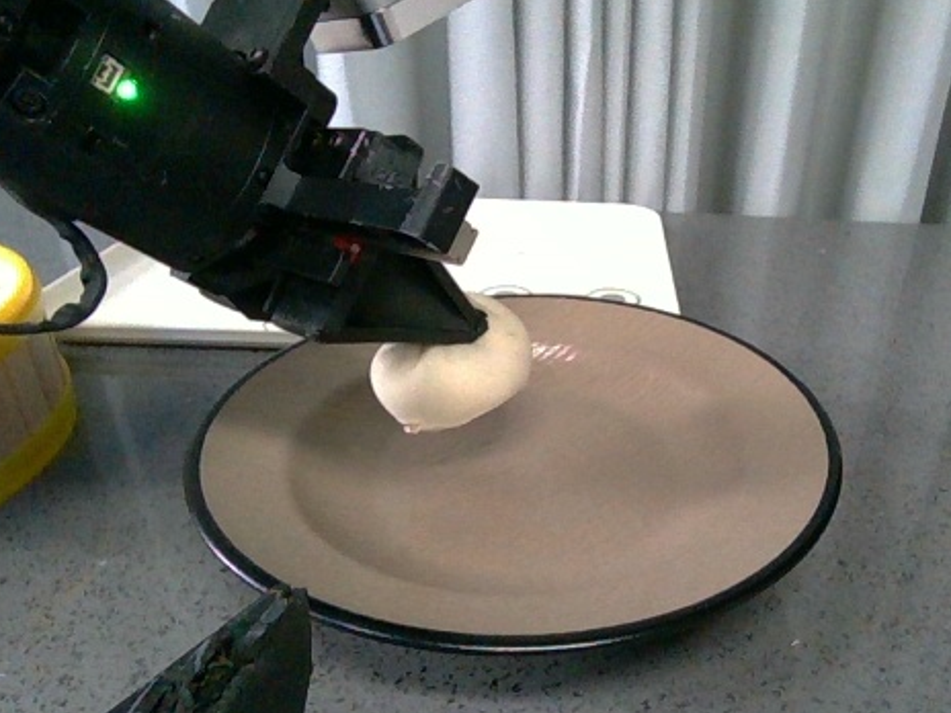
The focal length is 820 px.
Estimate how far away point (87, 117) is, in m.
0.194
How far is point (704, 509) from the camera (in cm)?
28.1
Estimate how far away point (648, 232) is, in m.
0.634
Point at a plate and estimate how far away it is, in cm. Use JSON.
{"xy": [654, 478], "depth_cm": 30.9}
